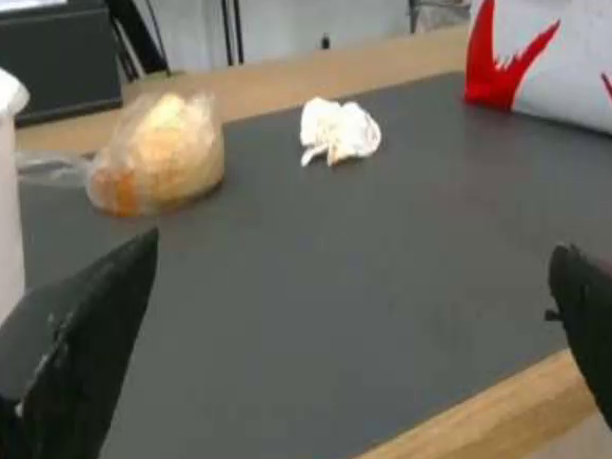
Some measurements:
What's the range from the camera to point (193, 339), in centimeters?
25.2 centimetres

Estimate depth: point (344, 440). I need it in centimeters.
19.7 centimetres

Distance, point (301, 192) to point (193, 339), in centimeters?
15.6 centimetres

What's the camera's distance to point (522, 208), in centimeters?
33.6 centimetres

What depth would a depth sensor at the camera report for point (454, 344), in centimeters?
23.5 centimetres

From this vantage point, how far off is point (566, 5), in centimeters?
40.1 centimetres

